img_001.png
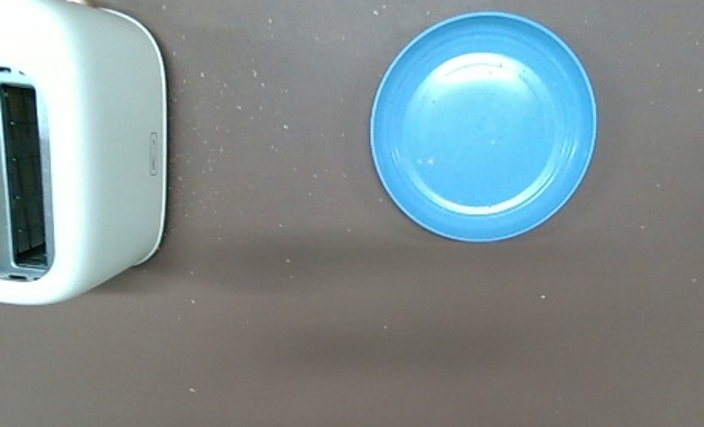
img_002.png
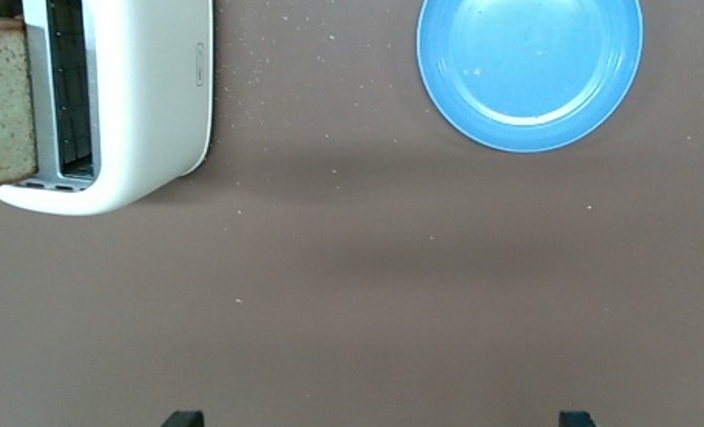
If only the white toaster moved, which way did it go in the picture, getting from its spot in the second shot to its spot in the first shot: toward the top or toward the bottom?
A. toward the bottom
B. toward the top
A
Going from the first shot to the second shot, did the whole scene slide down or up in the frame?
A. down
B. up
B
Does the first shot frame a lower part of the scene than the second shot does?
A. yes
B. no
B
